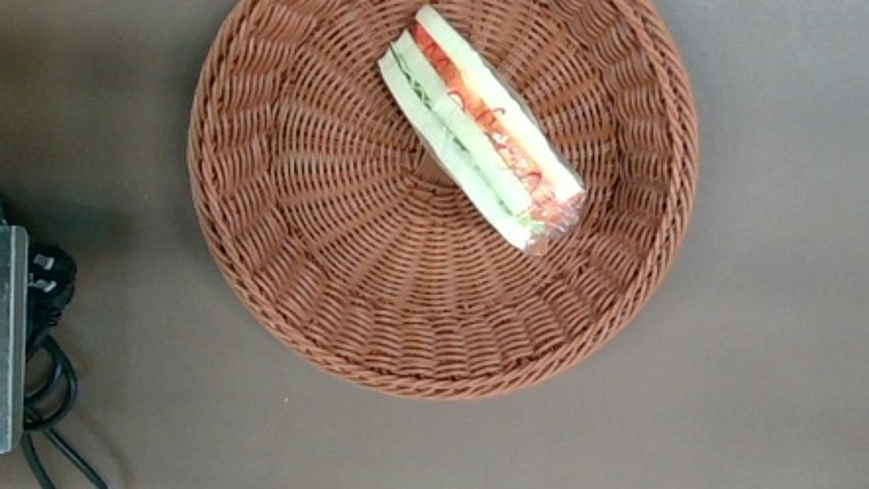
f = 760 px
| the round reddish-brown wicker basket-the sandwich closer to camera | the sandwich |
| range the round reddish-brown wicker basket seen at column 287, row 248 to the sandwich seen at column 481, row 128 | 0.171 metres |
| the sandwich_width | 0.051 metres |
